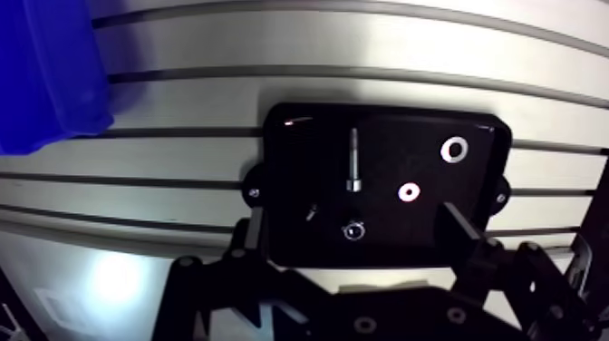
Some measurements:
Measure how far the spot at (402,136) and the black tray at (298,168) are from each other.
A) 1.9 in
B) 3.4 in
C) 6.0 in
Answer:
B
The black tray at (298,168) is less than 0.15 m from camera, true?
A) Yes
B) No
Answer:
B
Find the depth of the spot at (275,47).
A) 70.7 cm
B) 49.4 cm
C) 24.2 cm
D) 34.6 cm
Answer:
C
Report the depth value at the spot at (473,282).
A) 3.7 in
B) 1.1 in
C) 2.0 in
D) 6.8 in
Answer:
A
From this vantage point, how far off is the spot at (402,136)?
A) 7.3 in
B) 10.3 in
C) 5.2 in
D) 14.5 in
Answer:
B
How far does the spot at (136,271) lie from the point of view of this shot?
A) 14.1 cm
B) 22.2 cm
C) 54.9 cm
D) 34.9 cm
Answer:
D
